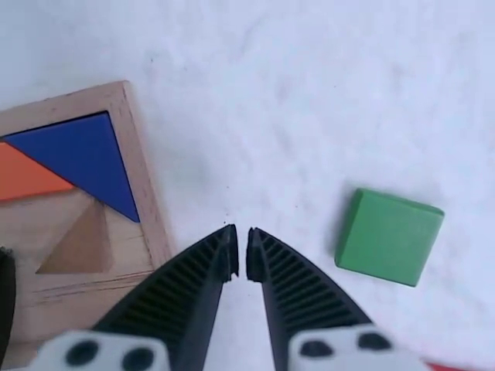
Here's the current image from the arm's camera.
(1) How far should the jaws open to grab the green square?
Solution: That'd be about 3.7cm.
